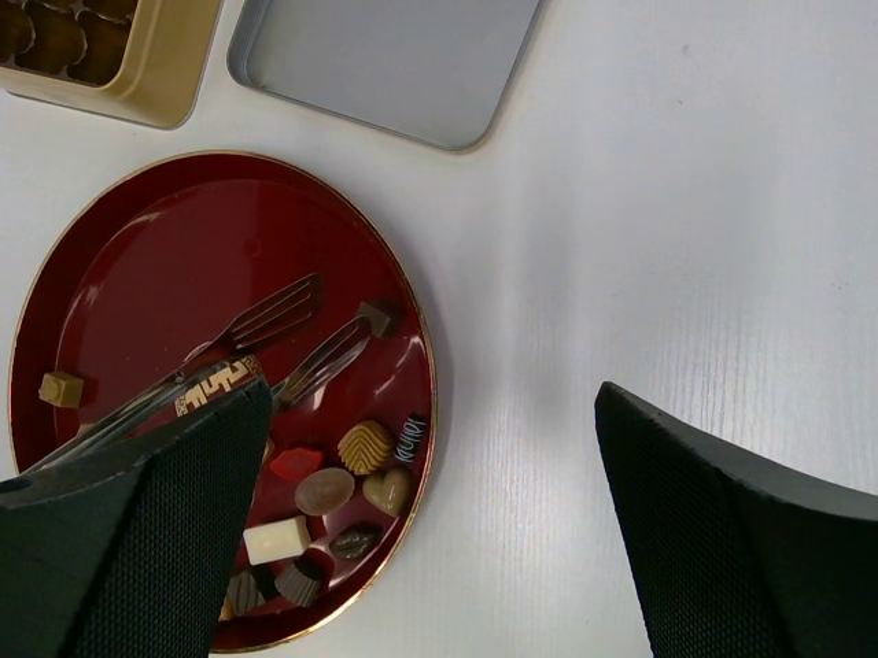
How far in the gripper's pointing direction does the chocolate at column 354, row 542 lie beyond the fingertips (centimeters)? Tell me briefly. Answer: 2.1 cm in the pointing direction.
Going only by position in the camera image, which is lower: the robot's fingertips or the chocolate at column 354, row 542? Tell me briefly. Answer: The chocolate at column 354, row 542 is lower in the camera image.
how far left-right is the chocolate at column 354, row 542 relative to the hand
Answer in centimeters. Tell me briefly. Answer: Around 4.7 cm to the left.
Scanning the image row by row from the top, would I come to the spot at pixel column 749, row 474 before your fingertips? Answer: No.
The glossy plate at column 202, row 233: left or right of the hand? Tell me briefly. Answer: The answer is left.
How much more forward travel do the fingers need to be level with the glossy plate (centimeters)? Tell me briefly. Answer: About 19.3 cm.
